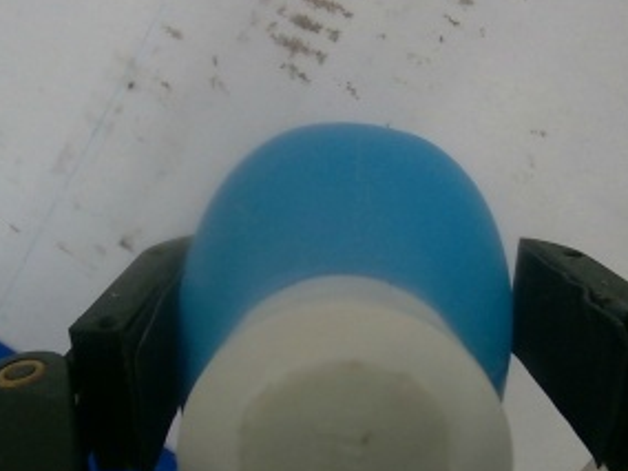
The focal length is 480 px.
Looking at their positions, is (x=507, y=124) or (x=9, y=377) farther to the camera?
(x=507, y=124)

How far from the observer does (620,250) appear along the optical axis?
0.226 m

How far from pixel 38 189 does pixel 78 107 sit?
0.150 ft

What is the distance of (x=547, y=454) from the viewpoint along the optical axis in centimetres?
24.4

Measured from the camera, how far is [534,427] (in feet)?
0.795

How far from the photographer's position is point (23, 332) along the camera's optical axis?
0.810 feet

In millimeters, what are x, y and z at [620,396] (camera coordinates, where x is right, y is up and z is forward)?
(45, -24, 71)

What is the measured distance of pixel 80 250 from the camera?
239 millimetres

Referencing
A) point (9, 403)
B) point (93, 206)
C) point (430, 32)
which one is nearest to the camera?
point (9, 403)

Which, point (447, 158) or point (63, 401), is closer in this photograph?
point (63, 401)

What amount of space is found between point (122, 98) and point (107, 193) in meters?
0.046

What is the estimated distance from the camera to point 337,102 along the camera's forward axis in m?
0.222

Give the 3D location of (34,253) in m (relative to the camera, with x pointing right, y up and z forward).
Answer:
(-0.141, -0.009, 0.240)

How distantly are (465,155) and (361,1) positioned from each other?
8.4cm

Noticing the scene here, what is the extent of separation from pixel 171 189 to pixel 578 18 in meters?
0.200

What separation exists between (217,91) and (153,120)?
0.034 meters

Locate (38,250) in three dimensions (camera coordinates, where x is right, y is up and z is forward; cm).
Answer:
(-13.9, -0.8, 24.0)

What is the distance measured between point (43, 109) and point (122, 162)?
46 mm

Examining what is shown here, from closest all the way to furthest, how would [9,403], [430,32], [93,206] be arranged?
[9,403] < [430,32] < [93,206]

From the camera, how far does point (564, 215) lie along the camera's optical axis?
22.5 cm

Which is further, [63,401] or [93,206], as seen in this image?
[93,206]

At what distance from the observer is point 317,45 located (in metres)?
0.218

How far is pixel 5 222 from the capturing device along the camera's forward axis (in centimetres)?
23.8
